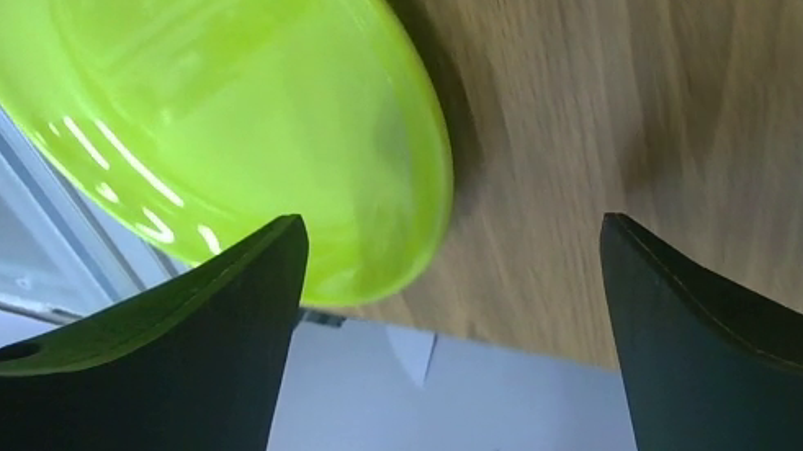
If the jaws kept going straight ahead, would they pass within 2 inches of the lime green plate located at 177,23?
nope
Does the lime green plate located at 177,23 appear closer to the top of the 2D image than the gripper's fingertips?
Yep.
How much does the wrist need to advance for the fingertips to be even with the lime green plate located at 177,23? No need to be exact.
The approach-axis offset between the TCP and the lime green plate located at 177,23 is 2 inches.
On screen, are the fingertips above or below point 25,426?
The fingertips appear above point 25,426 in the camera image.
